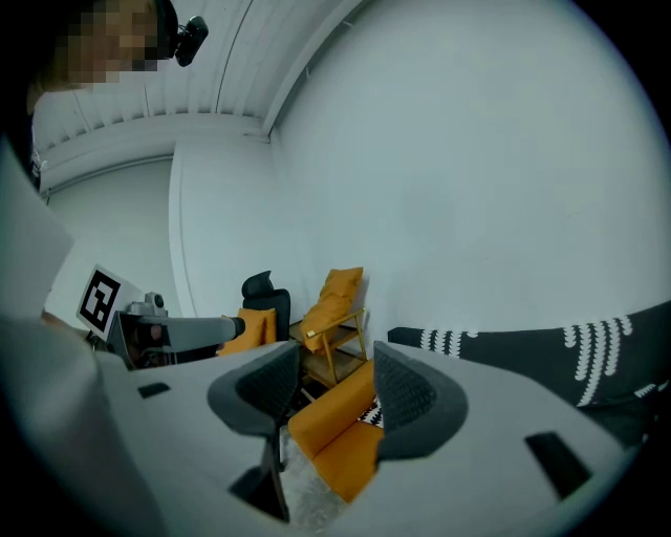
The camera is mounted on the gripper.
(1) distance camera the point at (320, 236)
Give it in centimetres.
Solution: 116.8 cm
(2) What distance is the point at (327, 148) from the camera at? Give it in centimetres.
Solution: 93.7 cm
(3) Find which of the point at (354, 302) and the point at (302, 258) lies farther from the camera.
Solution: the point at (302, 258)
(4) Could you figure out which of the point at (323, 312) and the point at (294, 285) is farther away?
Solution: the point at (294, 285)
(5) How far is it from the point at (317, 288) over to the point at (302, 258)? Give it in centimetres.
Solution: 32.2 cm
(6) How far do you reckon the point at (320, 236) is from the point at (327, 148)? Give it in centimetres.
Solution: 63.1 cm
